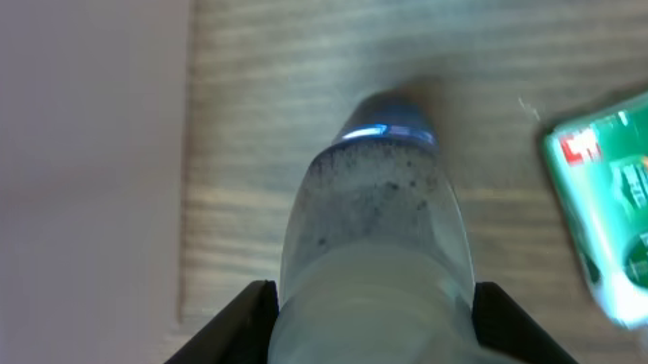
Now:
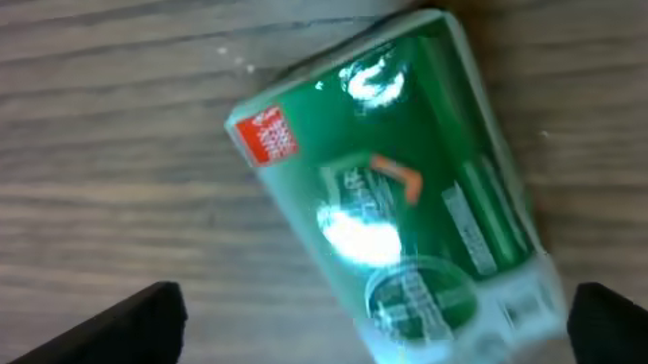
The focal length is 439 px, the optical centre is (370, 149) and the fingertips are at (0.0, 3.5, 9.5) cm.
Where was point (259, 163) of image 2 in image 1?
[569, 163]
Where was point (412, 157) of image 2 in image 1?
out of view
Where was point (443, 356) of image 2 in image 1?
out of view
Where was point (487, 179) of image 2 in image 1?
out of view
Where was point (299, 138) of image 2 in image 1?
[601, 146]
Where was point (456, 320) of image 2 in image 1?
out of view
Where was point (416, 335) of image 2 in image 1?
out of view
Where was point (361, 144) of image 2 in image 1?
[638, 151]
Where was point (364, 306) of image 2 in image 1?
[620, 262]
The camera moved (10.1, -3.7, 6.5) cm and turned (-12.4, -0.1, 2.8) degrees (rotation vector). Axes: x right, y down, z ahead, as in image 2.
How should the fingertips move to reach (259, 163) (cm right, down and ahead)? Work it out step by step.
In image 1: (569, 163)
Lens distortion: small
Without the rotation = (569, 163) rotated by (12.4, 0.1, -2.8) degrees = (572, 57)
Disparity in x = 572 - 259 = 313 px
Pixels from centre = 572 - 370 = 202 px
Depth = (focal length * move right - pixels from centre * move ahead) / disparity = (439 * 10.1 - 202 * 6.5) / 313 = (4433.9 - 1313) / 313 = 3120.9 / 313 = 10.0 cm
Right of the camera = (x - centre x) * depth / focal length = (259 - 370) * 10.0 / 439 = -2.5 cm
Down from the camera = (y - centre y) * depth / focal length = (163 - 149) * 10.0 / 439 = 0.3 cm
From the fingertips = (right, down, depth) - fingertips = (-2.5, 0.3, 10.0) - (0.0, 3.5, 9.5) = (-2.5, -3.2, 0.5) cm
Between the fingers? no
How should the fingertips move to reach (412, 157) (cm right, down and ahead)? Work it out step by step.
In image 1: out of view, so can't triangulate
Depth by eye: about 9.2 cm
Right of the camera = (x - centre x) * depth / focal length = (412 - 370) * 9.2 / 439 = 0.9 cm
Down from the camera = (y - centre y) * depth / focal length = (157 - 149) * 9.2 / 439 = 0.2 cm
From the fingertips = (right, down, depth) - fingertips = (0.9, 0.2, 9.2) - (0.0, 3.5, 9.5) = (0.9, -3.3, -0.3) cm
Between the fingers? no
